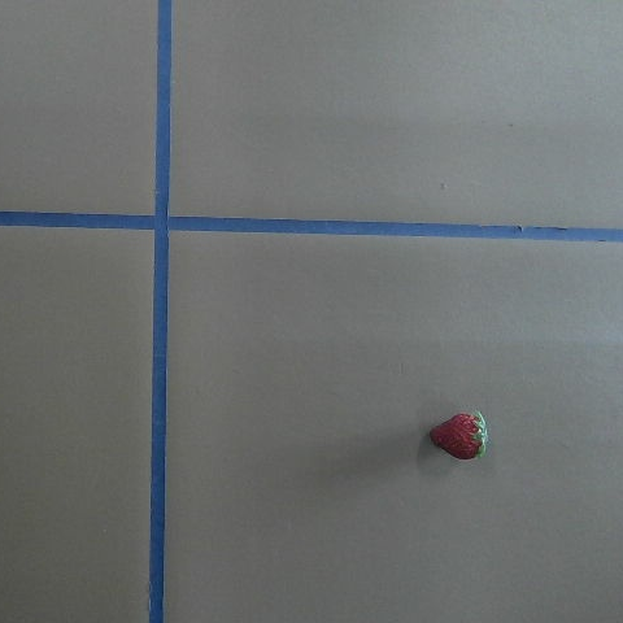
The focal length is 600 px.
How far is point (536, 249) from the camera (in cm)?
45.1
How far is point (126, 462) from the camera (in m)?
0.418
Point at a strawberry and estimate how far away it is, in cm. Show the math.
Position in the image: (461, 435)
Opposite edges: (442, 448), (486, 426)
Span in pixels = sqrt((486 - 442)^2 + (448 - 426)^2) = 49 px
True span: about 3.3 cm
Distance = focal length * true span / span in pixels = 600 * 3.3 / 49 = 40.4 cm
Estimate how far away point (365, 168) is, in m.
0.442
